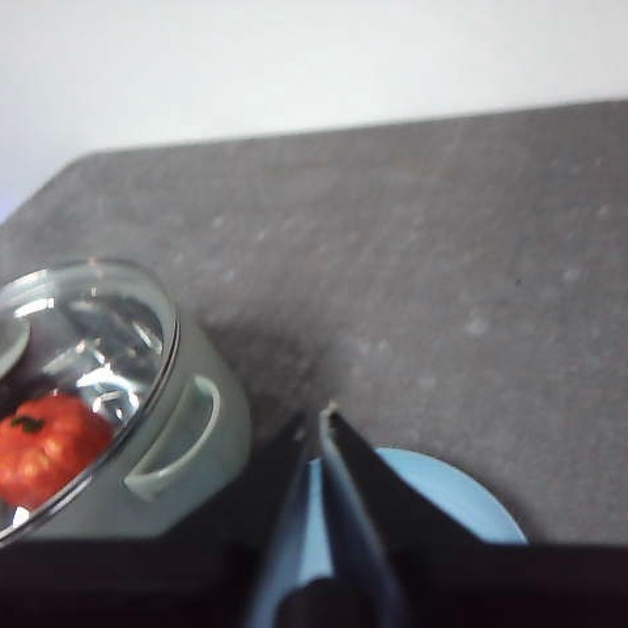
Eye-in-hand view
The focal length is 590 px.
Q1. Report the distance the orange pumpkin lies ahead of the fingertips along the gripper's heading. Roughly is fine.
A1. 19 cm

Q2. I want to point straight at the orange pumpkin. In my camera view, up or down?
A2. down

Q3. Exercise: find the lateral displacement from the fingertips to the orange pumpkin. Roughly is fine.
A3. left: 16 cm

